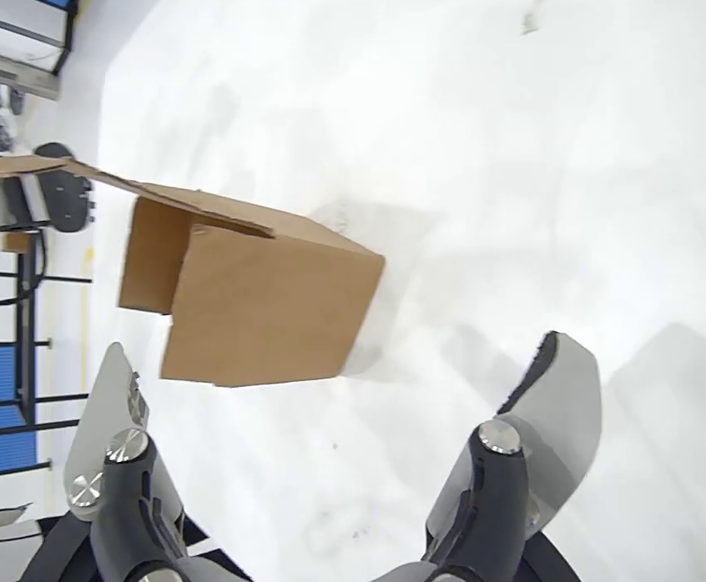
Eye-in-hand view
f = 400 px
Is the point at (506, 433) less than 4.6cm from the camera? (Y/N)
N
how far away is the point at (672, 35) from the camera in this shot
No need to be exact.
15cm
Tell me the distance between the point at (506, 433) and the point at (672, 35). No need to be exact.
16cm
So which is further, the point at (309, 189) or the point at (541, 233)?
The point at (309, 189)
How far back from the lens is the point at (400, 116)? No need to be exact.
23cm
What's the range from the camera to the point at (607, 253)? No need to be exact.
16cm
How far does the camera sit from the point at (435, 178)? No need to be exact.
21cm
